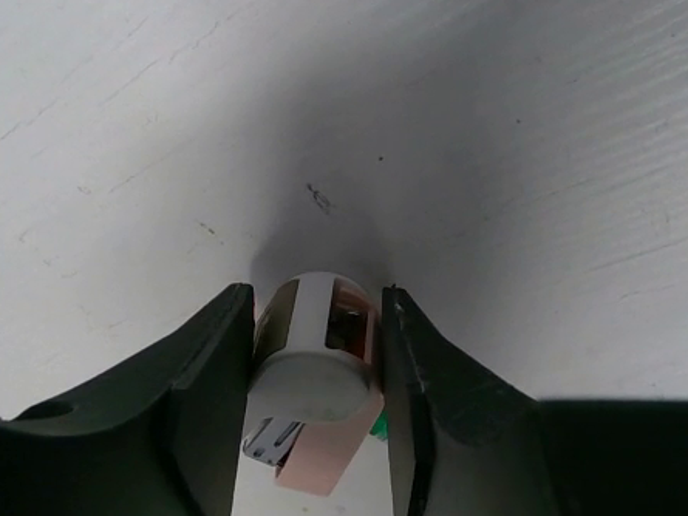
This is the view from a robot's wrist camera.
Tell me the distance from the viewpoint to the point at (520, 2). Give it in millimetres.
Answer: Approx. 108 mm.
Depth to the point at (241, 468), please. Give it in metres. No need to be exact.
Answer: Approx. 0.21 m.
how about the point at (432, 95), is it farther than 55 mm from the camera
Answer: Yep.
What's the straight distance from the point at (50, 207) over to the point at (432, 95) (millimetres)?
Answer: Approx. 102 mm.
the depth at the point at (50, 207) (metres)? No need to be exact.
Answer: Approx. 0.16 m.
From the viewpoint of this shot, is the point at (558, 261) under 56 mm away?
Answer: Nope.
